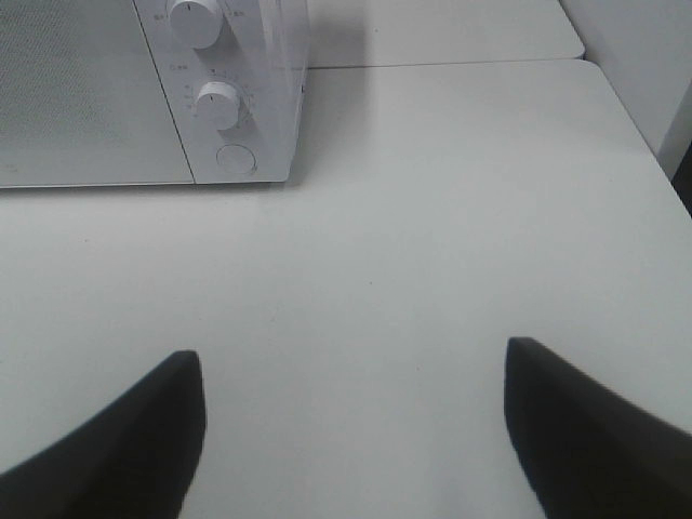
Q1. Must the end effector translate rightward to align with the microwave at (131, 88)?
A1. no

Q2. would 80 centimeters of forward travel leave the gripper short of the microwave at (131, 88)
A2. no

